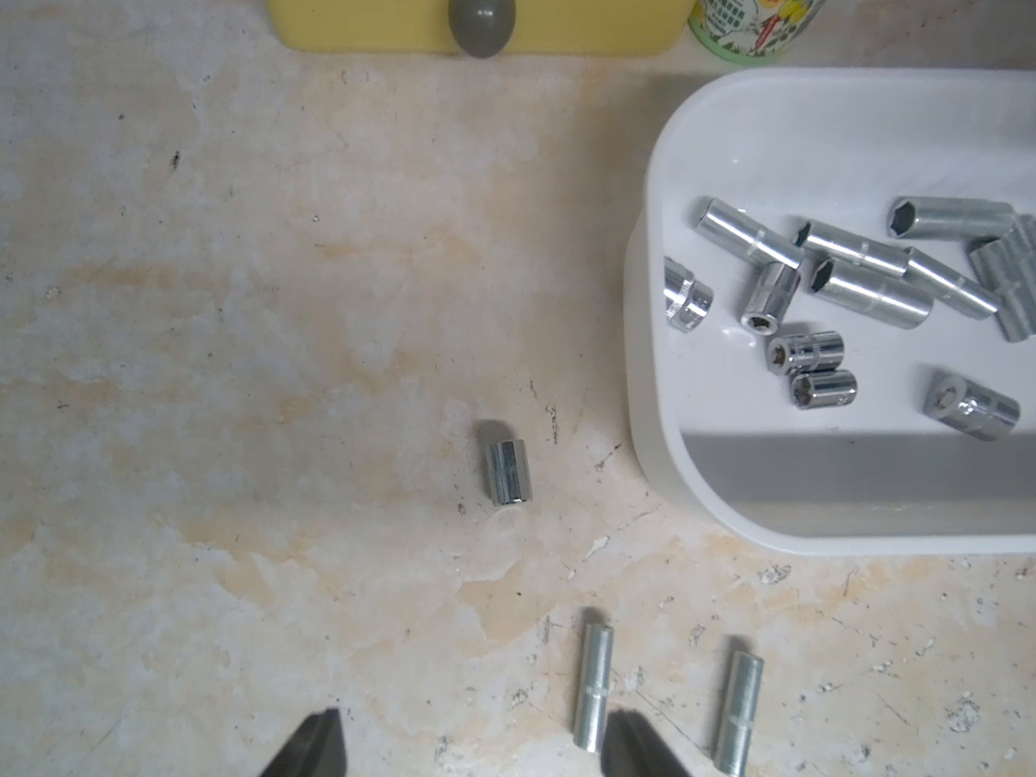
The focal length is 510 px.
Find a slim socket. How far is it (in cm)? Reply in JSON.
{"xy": [831, 241], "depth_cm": 23.9}
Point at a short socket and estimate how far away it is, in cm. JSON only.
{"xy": [805, 353], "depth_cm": 23.4}
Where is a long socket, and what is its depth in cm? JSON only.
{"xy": [591, 717], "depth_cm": 21.7}
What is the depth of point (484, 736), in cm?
21.7
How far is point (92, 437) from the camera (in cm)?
22.6
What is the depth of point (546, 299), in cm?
24.2
